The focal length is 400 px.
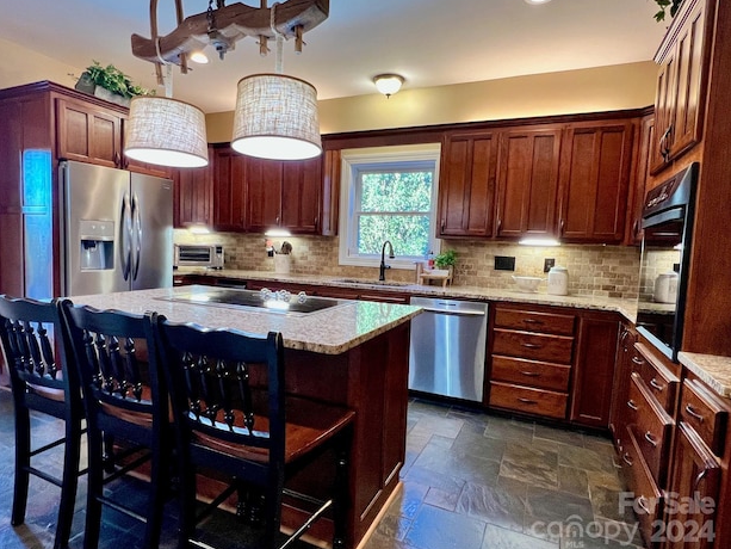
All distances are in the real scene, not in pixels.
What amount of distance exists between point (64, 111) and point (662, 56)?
3.94 meters

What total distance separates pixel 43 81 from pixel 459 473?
12.8ft

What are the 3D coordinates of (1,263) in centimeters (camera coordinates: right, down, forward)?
(-299, -9, 321)

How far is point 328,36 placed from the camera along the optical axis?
299 cm

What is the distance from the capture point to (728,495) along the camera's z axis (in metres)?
1.11

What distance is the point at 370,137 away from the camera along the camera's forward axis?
3.87 m

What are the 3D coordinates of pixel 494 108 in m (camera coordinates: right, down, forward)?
(1.19, -1.53, 3.67)

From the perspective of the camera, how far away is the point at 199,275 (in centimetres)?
436

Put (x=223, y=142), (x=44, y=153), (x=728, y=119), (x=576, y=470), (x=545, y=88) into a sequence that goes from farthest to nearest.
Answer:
(x=223, y=142) → (x=545, y=88) → (x=44, y=153) → (x=576, y=470) → (x=728, y=119)

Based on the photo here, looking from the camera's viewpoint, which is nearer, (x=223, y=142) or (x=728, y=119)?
(x=728, y=119)

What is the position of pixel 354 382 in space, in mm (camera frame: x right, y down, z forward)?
(-44, 435, 1590)

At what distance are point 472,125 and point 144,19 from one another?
2.67 metres

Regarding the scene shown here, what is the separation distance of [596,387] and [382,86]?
10.2 ft

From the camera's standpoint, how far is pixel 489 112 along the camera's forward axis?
3679 mm

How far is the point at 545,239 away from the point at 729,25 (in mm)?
1961

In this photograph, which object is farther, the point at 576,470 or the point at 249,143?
the point at 576,470

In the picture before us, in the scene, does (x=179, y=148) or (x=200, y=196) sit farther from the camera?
(x=200, y=196)

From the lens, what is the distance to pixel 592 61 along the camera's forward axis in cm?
325

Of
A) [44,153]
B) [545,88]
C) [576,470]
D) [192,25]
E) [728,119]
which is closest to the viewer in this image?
[728,119]

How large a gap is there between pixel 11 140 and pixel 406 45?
3190mm

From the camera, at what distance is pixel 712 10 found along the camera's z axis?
4.77 feet

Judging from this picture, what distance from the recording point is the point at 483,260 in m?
3.76

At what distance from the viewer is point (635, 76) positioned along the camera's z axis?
3.24 metres
